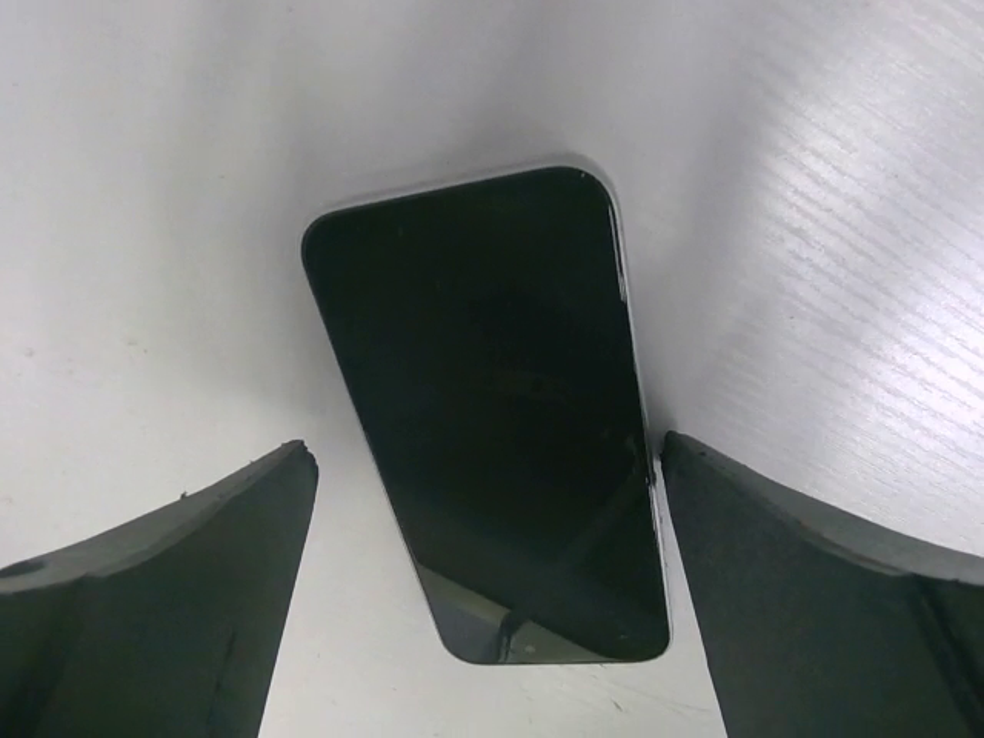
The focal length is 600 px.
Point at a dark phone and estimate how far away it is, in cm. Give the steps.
Location: (492, 415)
Edges: (373, 456), (641, 405)
Apparent span = sqrt((641 - 373)^2 + (456 - 405)^2) = 273 px
Real span: about 7.1 cm
Distance from the camera = focal length * real span / apparent span = 600 * 7.1 / 273 = 15.6 cm
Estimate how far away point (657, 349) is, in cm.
13.8
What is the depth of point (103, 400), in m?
0.175
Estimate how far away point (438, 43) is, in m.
0.114
